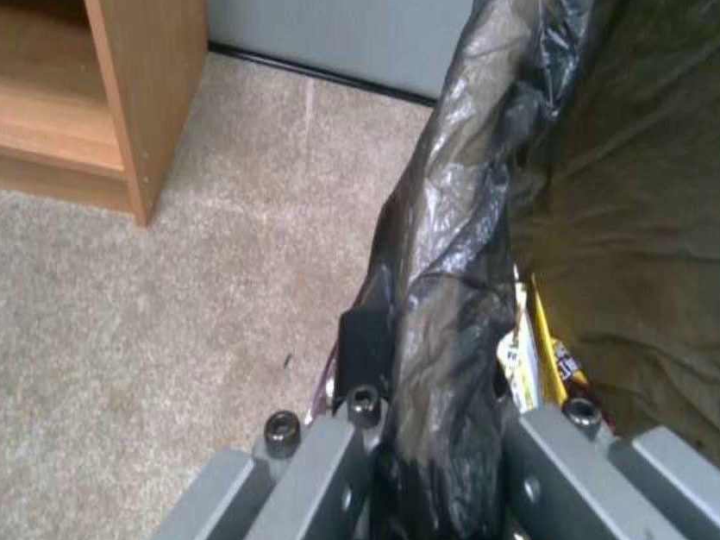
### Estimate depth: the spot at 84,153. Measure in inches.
19.6 in

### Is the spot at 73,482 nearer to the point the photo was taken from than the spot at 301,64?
yep

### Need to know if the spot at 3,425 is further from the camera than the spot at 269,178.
nope

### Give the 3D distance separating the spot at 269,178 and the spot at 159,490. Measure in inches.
13.7 in

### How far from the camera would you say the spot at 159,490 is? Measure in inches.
16.1 in

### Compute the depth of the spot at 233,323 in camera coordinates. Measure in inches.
20.1 in

